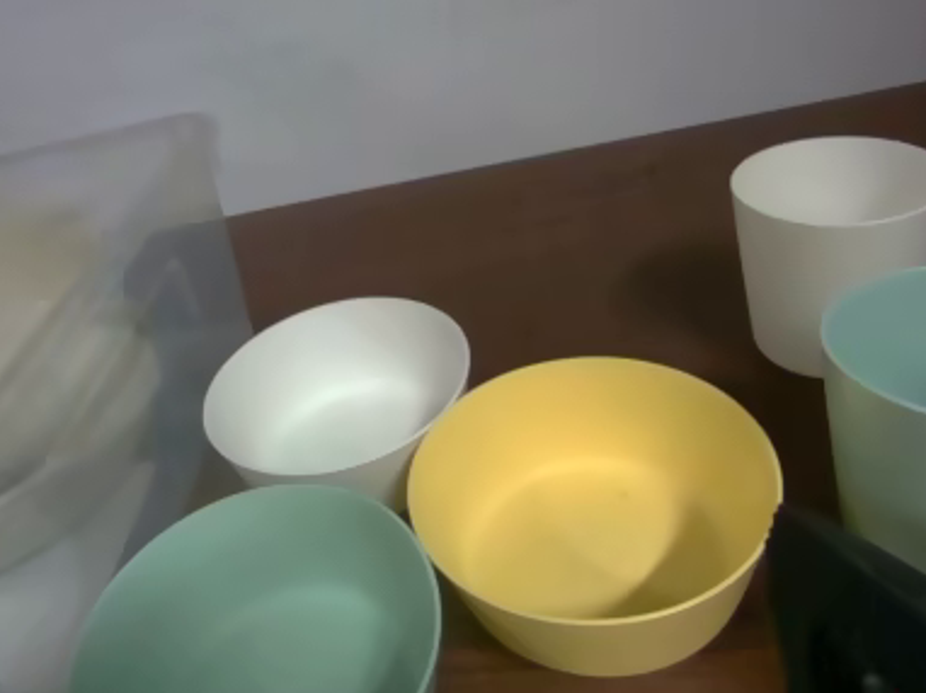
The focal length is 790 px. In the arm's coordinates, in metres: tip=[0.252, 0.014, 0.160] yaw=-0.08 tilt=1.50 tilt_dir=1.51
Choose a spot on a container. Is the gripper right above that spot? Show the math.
Container: at (837, 197)
Where the gripper would land: below the image
Offset right in the image ≈ 0.192 m
Offset up in the image ≈ 0.252 m
Image right, in the arm's axes = (cos(yaw), sin(yaw)) = (cos(-0.08), sin(-0.08)) = (0.997, -0.080)
Image up, in the arm's axes = (-sin(yaw), cos(yaw)) = (0.080, 0.997)
Move = offset right × image right + offset up × image up = 0.192 × (0.997, -0.080) + 0.252 × (0.080, 0.997) = (0.212, 0.236) m
New position = tip + move = (0.252, 0.014) + (0.212, 0.236) = (0.464, 0.250) m
Length of the move = √(0.212² + 0.236²) = 0.317 m
Lined up (within 0.02 m)? 0.317 ≥ 0.02, so no
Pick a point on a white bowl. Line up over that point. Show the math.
White bowl: at (326, 401)
Where the gripper would land: below the image
Offset right in the image ≈ -0.055 m
Offset up in the image ≈ 0.251 m
Image right, in the arm's axes = (cos(yaw), sin(yaw)) = (cos(-0.08), sin(-0.08)) = (0.997, -0.080)
Image up, in the arm's axes = (-sin(yaw), cos(yaw)) = (0.080, 0.997)
Move = offset right × image right + offset up × image up = -0.055 × (0.997, -0.080) + 0.251 × (0.080, 0.997) = (-0.035, 0.255) m
New position = tip + move = (0.252, 0.014) + (-0.035, 0.255) = (0.217, 0.269) m
Length of the move = √((-0.035)² + 0.255²) = 0.257 m
Lined up to begin with (within 0.02 m)? 0.257 ≥ 0.02, so no
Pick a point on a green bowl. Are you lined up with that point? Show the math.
Green bowl: at (267, 611)
Where the gripper would land: below the image
Offset right in the image ≈ -0.074 m
Offset up in the image ≈ 0.131 m
Image right, in the arm's axes = (cos(yaw), sin(yaw)) = (cos(-0.08), sin(-0.08)) = (0.997, -0.080)
Image up, in the arm's axes = (-sin(yaw), cos(yaw)) = (0.080, 0.997)
Move = offset right × image right + offset up × image up = -0.074 × (0.997, -0.080) + 0.131 × (0.080, 0.997) = (-0.063, 0.137) m
New position = tip + move = (0.252, 0.014) + (-0.063, 0.137) = (0.189, 0.151) m
Length of the move = √((-0.063)² + 0.137²) = 0.151 m
Lined up (within 0.02 m)? 0.151 ≥ 0.02, so no
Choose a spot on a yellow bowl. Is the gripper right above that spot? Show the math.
Yellow bowl: at (595, 473)
Where the gripper would land: below the image
Offset right in the image ≈ 0.059 m
Offset up in the image ≈ 0.172 m
Image right, in the arm's axes = (cos(yaw), sin(yaw)) = (cos(-0.08), sin(-0.08)) = (0.997, -0.080)
Image up, in the arm's axes = (-sin(yaw), cos(yaw)) = (0.080, 0.997)
Move = offset right × image right + offset up × image up = 0.059 × (0.997, -0.080) + 0.172 × (0.080, 0.997) = (0.073, 0.167) m
New position = tip + move = (0.252, 0.014) + (0.073, 0.167) = (0.325, 0.181) m
Length of the move = √(0.073² + 0.167²) = 0.182 m
Lined up (within 0.02 m)? 0.182 ≥ 0.02, so no
